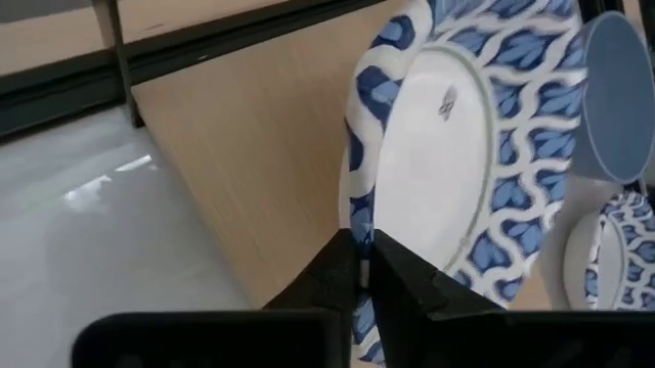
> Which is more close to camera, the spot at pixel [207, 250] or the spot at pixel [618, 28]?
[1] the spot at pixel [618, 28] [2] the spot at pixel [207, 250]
2
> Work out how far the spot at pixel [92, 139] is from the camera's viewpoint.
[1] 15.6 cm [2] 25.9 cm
1
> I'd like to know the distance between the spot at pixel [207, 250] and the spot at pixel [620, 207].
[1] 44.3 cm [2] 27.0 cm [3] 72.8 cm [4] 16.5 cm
1
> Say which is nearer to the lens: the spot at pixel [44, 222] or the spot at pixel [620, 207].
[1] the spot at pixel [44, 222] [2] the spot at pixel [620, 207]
1
